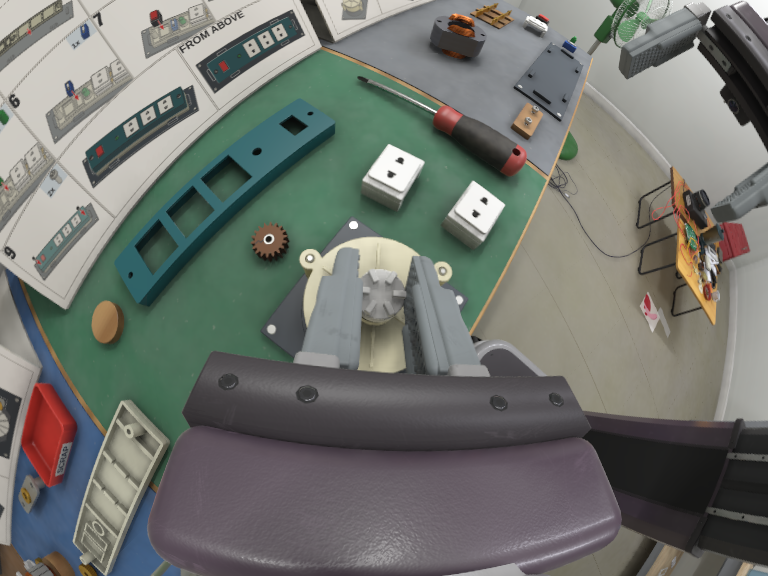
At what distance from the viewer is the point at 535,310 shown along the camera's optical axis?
1.18 m

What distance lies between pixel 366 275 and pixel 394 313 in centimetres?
2.4

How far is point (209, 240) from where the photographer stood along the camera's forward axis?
0.22 metres

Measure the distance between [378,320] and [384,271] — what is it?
0.03m

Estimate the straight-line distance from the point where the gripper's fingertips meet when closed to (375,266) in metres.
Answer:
0.03

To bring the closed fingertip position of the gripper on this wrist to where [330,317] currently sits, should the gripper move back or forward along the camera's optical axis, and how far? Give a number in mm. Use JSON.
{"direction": "back", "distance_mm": 57}

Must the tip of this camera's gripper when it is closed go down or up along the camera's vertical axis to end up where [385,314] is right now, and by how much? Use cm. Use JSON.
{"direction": "down", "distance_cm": 1.9}

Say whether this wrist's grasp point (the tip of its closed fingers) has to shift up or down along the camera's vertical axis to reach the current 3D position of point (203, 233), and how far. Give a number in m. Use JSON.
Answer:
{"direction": "up", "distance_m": 0.038}

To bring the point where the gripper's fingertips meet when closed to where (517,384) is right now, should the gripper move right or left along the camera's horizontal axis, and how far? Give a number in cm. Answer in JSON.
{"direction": "right", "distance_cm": 3.5}

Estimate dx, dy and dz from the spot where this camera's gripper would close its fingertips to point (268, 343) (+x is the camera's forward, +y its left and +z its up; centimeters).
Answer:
(5.8, 8.5, -4.8)

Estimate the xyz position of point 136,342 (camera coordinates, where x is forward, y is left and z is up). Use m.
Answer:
(0.194, 0.211, -0.047)

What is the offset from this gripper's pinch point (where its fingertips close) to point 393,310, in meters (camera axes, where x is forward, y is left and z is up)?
(-0.008, -0.006, -0.017)

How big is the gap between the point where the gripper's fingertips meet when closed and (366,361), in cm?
5.1

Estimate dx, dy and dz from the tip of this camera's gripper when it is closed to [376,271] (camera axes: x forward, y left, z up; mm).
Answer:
(1, 3, 2)

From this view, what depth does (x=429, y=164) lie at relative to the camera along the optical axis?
0.27 metres

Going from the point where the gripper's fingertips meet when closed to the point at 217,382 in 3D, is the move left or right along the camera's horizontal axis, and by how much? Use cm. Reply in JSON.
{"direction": "left", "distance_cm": 3.5}

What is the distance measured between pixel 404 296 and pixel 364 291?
0.02 metres

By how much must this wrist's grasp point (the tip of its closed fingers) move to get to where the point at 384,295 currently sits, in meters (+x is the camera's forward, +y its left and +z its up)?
(-0.002, -0.001, -0.010)

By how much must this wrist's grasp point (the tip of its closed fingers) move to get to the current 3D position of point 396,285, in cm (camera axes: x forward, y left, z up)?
(0.0, -0.7, -0.5)

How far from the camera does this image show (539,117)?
0.30m
